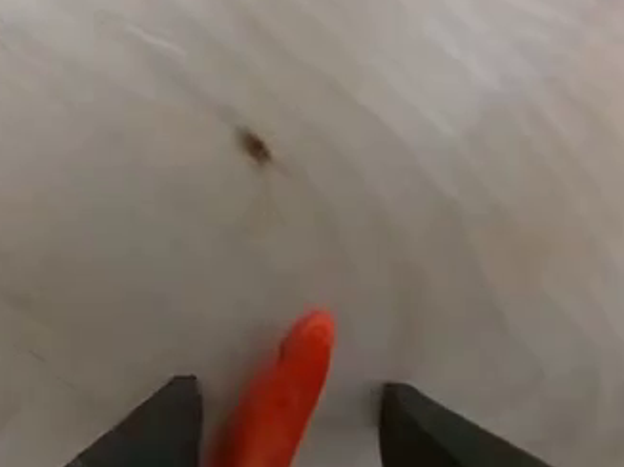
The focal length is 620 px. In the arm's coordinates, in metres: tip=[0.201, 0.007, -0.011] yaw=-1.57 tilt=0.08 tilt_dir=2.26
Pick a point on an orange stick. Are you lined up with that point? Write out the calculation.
Orange stick: at (266, 426)
Going straight down, the gripper lands at: (298, 402)
Gap right in the image ~ -0.006 m
Gap up in the image ~ -0.001 m
Image right, in the arm's axes = (cos(yaw), sin(yaw)) = (cos(-1.57), sin(-1.57)) = (0.001, -1.000)
Image up, in the arm's axes = (-sin(yaw), cos(yaw)) = (1.000, 0.001)
Move = gap right * image right + gap up * image up = -0.006 * (0.001, -1.000) + (-0.001) * (1.000, 0.001) = (-0.001, 0.006) m
New position = tip + move = (0.201, 0.007) + (-0.001, 0.006) = (0.200, 0.013) m
Distance to move = sqrt((-0.001)**2 + 0.006**2) = 0.006 m
Lined up (within 0.02 m)? 0.006 < 0.02, so yes
